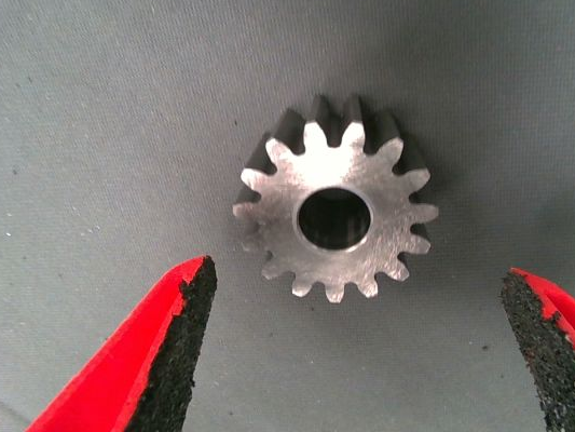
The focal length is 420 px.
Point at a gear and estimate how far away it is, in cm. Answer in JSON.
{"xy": [329, 242], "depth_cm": 9.2}
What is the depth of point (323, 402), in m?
0.14
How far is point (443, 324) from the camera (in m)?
0.13
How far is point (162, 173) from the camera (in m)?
0.11
